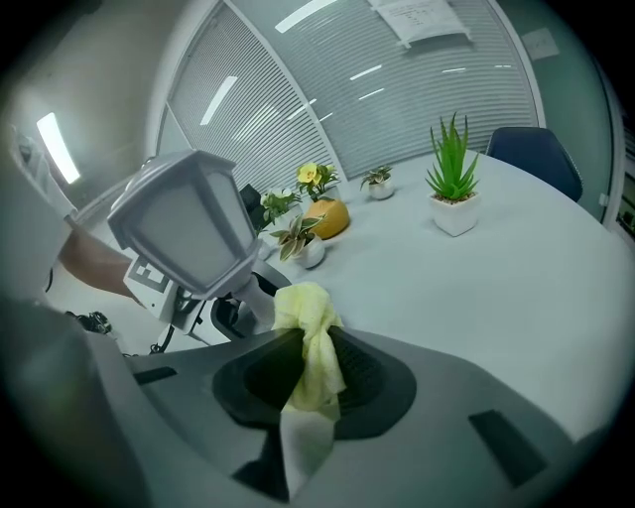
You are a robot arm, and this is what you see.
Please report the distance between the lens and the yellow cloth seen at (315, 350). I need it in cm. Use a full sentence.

From the lens, the yellow cloth seen at (315, 350) is about 9.6 cm away.

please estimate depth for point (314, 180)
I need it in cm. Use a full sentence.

The distance from the camera to point (314, 180) is 35.8 cm.

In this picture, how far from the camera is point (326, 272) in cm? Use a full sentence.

The estimated depth of point (326, 272) from the camera is 22.5 cm.

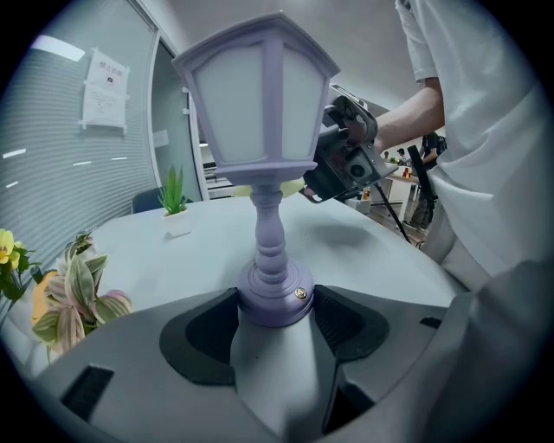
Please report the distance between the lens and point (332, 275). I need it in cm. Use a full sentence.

From the lens, point (332, 275) is about 13.3 cm away.

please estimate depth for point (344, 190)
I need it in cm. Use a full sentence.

The distance from the camera to point (344, 190) is 16.7 cm.

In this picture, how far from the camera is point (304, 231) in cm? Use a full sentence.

The estimated depth of point (304, 231) from the camera is 22.1 cm.

